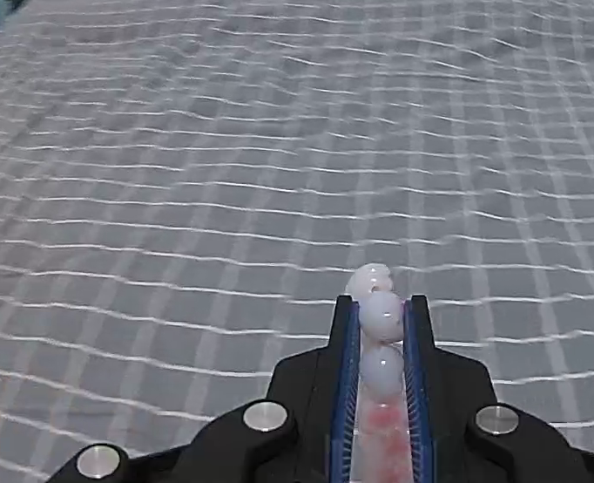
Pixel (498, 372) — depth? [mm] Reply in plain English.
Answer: The distance between the lens and pixel (498, 372) is 332 millimeters.
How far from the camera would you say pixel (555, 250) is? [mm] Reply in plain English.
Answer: Pixel (555, 250) is at a depth of 414 millimeters.
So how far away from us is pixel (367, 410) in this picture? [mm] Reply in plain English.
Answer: From the lens, pixel (367, 410) is about 117 millimeters away.
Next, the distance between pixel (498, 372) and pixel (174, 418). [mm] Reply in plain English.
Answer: Pixel (498, 372) and pixel (174, 418) sit about 215 millimeters from each other.
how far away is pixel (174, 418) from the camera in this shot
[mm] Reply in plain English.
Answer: The depth at pixel (174, 418) is 335 millimeters.
